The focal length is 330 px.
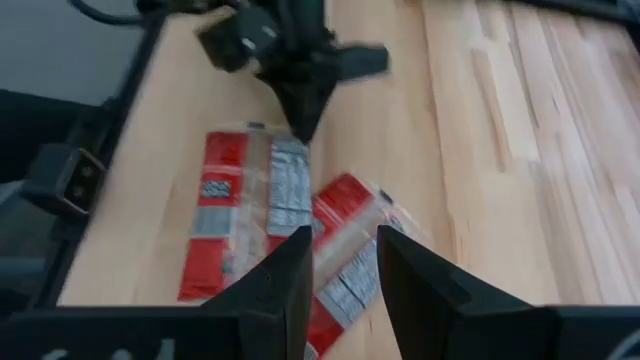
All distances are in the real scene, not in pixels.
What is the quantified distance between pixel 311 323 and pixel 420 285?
0.678ft

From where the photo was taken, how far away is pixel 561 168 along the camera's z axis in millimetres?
400

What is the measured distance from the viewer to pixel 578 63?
49.9 cm

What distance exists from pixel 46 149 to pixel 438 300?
291mm

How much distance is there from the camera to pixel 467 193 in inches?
14.09

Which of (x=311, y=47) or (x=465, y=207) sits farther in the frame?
(x=465, y=207)

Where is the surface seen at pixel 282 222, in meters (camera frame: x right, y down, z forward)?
(-0.031, 0.035, 0.281)

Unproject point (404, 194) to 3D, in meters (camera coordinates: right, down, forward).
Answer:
(0.091, 0.014, 0.342)

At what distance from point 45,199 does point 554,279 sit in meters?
0.461

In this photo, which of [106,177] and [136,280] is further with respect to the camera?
[106,177]

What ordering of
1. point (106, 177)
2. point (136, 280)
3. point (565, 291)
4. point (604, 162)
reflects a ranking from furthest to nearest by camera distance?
1. point (604, 162)
2. point (565, 291)
3. point (106, 177)
4. point (136, 280)

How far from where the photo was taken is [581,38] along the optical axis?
1.737 ft

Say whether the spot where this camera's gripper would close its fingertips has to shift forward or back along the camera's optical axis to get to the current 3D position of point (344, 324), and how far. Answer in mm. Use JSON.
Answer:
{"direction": "forward", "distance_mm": 154}

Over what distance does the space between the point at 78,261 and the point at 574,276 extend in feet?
1.549

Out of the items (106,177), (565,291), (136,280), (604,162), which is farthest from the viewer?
(604,162)

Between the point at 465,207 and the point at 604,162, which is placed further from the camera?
the point at 604,162

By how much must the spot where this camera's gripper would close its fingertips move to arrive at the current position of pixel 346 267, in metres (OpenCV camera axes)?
(0.014, 0.057, 0.175)

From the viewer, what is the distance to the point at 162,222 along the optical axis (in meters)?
0.283

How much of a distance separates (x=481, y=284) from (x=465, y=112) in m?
0.392

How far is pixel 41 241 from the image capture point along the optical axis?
259mm

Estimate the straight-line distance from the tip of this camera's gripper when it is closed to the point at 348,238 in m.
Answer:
0.191

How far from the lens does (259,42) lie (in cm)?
24.6

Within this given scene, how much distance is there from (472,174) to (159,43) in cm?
39.2

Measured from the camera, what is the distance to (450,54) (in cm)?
45.3

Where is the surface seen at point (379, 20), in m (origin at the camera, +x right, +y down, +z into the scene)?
(0.087, -0.229, 0.459)

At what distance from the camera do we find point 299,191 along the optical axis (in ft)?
0.993

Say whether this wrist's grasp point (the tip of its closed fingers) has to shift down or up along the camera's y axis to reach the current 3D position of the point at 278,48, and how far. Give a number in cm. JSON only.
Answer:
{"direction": "up", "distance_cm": 13.2}
